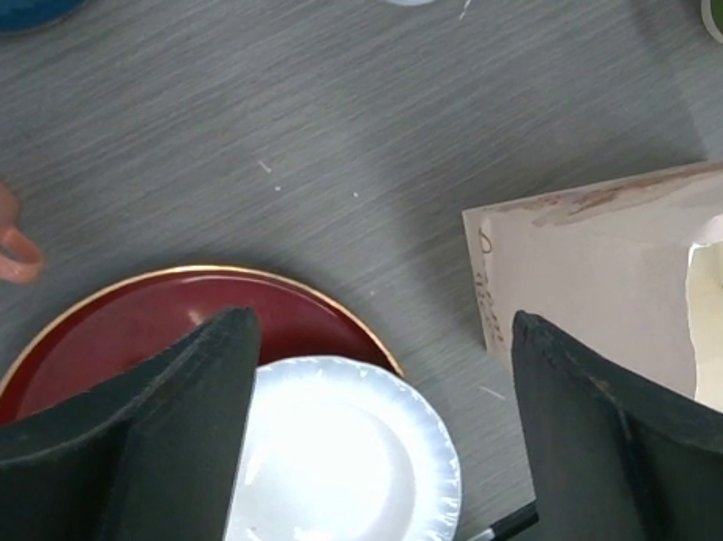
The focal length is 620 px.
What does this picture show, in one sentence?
Two dark gripper fingers reach over a grey wood-grain surface holding a white dish, a dark red plate with a gold rim and a torn pale cardboard box.

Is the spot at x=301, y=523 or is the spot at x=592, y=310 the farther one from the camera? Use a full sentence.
Seen from the camera, of the spot at x=301, y=523 and the spot at x=592, y=310 the further one is the spot at x=301, y=523.

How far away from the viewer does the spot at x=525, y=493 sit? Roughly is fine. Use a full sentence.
As far as I can tell, the spot at x=525, y=493 is 50 centimetres from the camera.

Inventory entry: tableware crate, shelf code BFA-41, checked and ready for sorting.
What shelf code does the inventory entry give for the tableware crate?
The shelf code given is BFA-41.

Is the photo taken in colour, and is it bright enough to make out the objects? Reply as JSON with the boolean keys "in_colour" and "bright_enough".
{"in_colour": true, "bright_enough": true}

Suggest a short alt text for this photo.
Gripper above plates and a torn box

